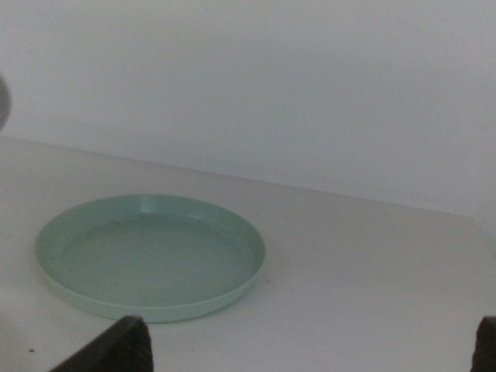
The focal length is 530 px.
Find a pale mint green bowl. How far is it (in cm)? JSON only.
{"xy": [153, 256], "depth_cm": 45.4}
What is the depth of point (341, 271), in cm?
47.6
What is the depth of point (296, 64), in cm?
58.4
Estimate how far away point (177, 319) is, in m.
0.378
